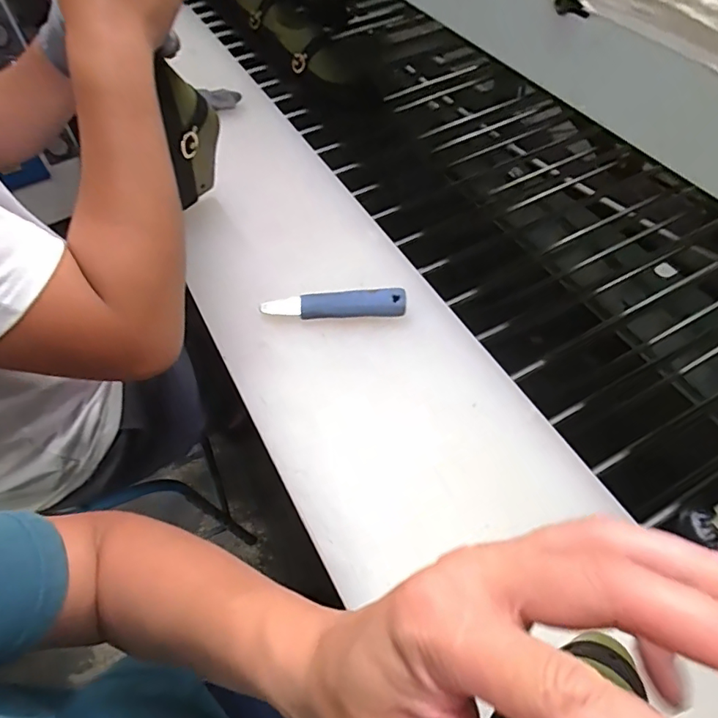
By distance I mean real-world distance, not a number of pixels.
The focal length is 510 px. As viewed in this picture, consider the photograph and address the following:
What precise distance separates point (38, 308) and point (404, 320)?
1.093ft

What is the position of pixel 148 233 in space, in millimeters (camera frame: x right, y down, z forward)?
(-158, -94, 384)

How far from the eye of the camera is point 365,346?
0.534 metres

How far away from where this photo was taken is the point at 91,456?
62.0 centimetres

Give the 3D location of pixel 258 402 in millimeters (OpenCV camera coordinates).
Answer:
(-99, 43, 507)

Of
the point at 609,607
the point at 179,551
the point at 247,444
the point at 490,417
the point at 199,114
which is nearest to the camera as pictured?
the point at 609,607

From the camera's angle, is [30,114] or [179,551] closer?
[179,551]

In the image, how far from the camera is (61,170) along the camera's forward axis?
1.641 metres

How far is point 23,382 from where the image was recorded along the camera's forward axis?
522 mm

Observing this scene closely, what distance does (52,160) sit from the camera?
63.44 inches

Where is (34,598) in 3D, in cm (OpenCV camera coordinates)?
(-17.8, 13.1, 28.1)

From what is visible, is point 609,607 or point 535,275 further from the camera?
point 535,275

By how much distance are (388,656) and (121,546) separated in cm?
24.4

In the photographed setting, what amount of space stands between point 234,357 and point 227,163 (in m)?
0.338

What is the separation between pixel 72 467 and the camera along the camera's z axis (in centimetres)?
61.1

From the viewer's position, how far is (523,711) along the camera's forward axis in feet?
0.454

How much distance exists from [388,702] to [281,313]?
0.433 m

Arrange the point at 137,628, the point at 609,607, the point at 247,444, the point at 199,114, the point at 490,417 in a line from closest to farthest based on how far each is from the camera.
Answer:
the point at 609,607, the point at 137,628, the point at 490,417, the point at 199,114, the point at 247,444

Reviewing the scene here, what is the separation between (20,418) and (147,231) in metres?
0.299

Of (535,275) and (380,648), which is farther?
(535,275)

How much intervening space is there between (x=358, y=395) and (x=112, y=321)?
0.230 meters

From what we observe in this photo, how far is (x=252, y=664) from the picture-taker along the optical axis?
246mm

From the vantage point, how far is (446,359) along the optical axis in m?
0.515
